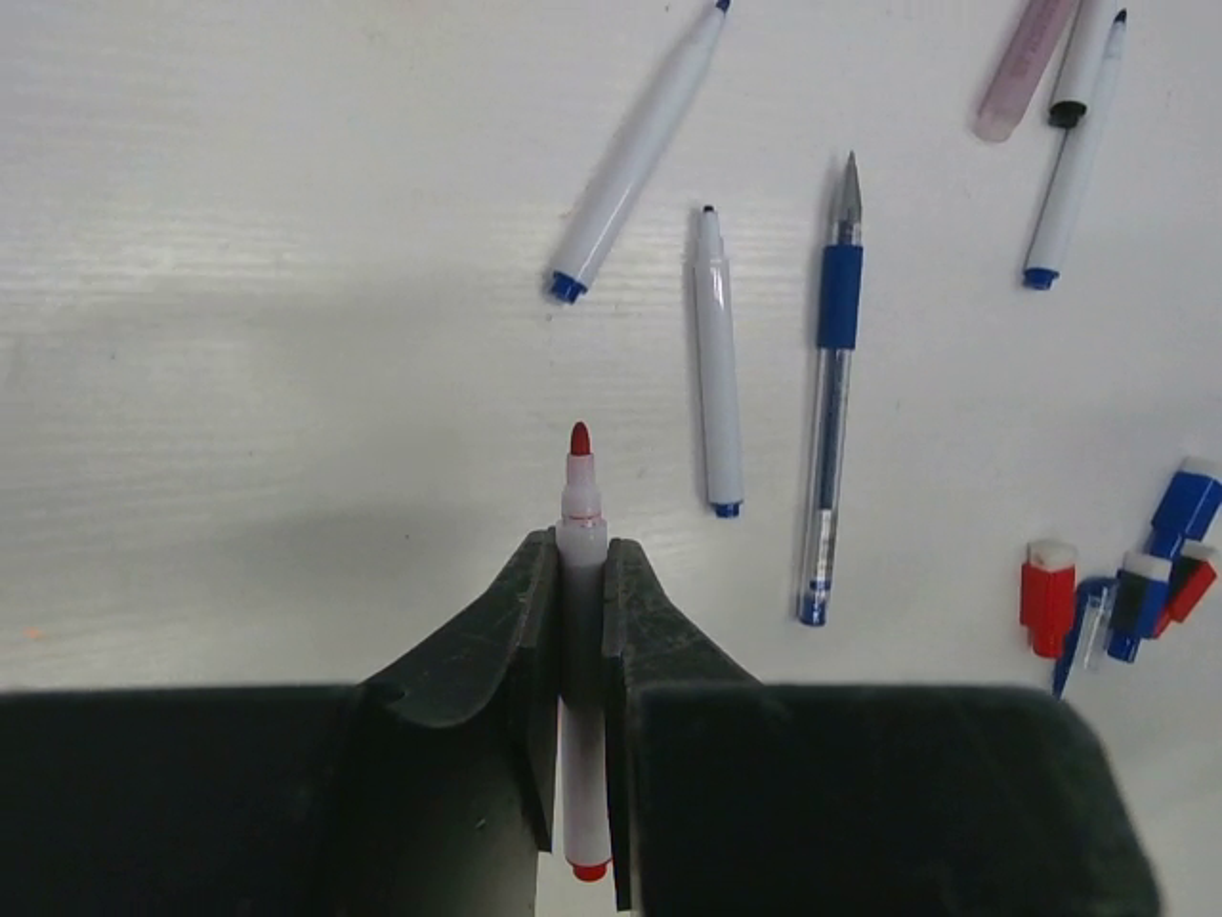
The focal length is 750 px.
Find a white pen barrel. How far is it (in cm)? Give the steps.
Location: (715, 316)
Edges: (708, 209), (727, 516)
Apparent span = sqrt((727 - 708)**2 + (516 - 209)**2) = 308 px
Real span ~ 8.3 cm
Distance from the camera = focal length * real span / apparent span = 750 * 8.3 / 308 = 20.2 cm
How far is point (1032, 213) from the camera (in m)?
0.234
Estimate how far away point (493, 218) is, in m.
0.183
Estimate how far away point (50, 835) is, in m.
0.030
